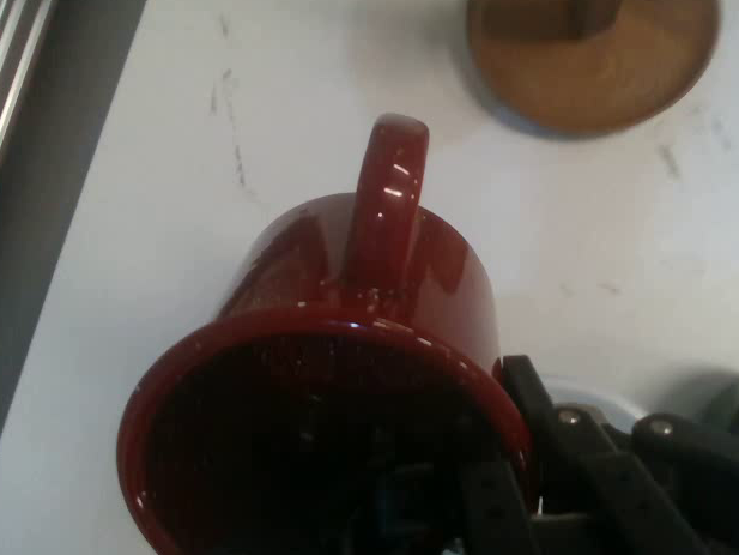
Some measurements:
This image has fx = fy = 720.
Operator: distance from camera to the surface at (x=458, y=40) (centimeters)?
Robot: 46.9 cm
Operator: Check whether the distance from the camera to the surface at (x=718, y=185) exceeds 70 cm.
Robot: no
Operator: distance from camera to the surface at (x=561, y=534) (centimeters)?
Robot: 10.8 cm
